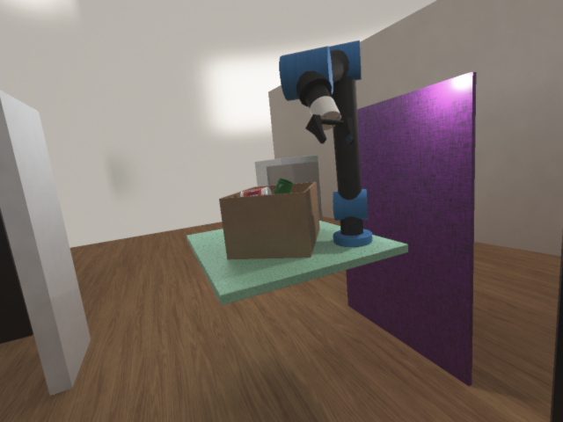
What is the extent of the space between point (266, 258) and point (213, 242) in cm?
39.1

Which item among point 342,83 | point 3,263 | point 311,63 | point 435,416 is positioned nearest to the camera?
point 311,63

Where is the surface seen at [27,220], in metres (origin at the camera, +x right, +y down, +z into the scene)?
(-1.148, 0.042, 1.297)

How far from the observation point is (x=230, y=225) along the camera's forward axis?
0.996 metres

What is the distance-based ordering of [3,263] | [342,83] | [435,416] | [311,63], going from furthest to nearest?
[3,263], [435,416], [342,83], [311,63]

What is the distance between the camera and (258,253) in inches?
39.13

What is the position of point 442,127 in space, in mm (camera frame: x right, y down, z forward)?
(648, -334, 1150)

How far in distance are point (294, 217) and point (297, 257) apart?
13.7 centimetres

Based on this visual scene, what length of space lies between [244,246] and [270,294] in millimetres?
1378

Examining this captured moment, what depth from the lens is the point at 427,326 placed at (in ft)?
4.515

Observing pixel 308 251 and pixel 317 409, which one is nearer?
pixel 308 251

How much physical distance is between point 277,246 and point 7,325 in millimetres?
2181

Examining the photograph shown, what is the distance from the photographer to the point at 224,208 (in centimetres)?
98.9

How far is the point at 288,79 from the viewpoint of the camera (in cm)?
70.0

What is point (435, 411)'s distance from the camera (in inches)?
44.39

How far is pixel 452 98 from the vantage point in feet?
3.597

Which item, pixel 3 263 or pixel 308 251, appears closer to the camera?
pixel 308 251

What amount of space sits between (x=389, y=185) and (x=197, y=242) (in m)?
0.986

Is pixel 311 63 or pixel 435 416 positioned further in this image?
pixel 435 416

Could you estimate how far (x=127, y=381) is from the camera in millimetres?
1456

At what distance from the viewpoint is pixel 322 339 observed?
1.640 m

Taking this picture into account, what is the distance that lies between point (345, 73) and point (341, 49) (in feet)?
0.226

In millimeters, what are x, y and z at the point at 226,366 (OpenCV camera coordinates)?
(-288, 813, 1501)
